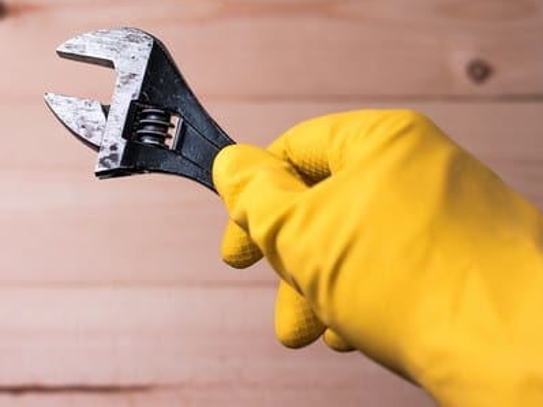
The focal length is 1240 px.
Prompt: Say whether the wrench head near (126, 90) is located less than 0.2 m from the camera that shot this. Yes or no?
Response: No

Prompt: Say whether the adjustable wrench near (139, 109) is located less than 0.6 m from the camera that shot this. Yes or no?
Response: Yes

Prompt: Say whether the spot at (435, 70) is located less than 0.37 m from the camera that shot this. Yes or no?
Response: No

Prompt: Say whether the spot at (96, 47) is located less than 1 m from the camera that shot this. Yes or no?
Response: Yes

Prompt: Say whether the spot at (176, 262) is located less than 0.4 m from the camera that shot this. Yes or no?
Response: No

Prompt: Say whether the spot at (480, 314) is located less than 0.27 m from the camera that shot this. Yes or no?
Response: No

